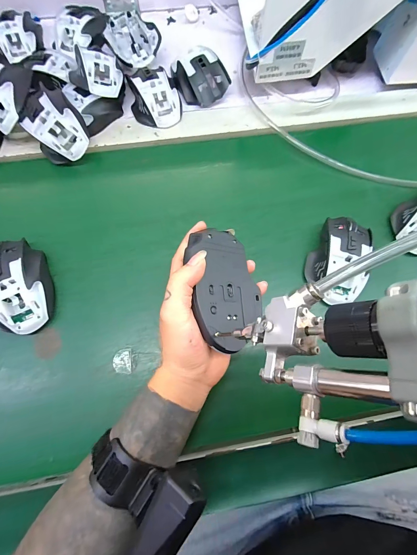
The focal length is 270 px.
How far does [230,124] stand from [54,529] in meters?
0.499

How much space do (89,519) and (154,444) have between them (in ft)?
0.212

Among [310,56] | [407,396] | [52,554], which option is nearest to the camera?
[407,396]

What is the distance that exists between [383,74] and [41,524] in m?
0.701

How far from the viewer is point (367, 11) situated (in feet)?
1.121

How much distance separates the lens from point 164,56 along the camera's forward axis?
0.454 metres

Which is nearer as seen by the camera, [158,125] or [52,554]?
[52,554]

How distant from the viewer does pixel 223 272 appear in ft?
0.830

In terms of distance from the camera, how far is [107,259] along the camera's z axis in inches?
14.07

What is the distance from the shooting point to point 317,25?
347 mm

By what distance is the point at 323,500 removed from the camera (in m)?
0.380

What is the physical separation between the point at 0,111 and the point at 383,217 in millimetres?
539

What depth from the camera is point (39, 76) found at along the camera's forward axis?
39.1cm

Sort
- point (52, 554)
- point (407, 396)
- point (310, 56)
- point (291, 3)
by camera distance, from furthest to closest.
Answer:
point (310, 56) → point (291, 3) → point (52, 554) → point (407, 396)

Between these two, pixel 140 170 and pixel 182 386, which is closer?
pixel 182 386

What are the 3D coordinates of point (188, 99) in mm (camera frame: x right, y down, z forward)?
(-32, -275, 421)

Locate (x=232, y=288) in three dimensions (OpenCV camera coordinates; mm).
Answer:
(22, 10, 254)

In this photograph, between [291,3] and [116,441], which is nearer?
[116,441]

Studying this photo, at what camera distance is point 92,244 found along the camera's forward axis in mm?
360

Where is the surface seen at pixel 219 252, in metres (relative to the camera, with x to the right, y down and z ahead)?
(0.011, -0.023, 0.257)

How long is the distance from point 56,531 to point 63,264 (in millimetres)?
259

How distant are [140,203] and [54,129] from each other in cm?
14.2

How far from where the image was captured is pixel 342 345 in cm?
12.8
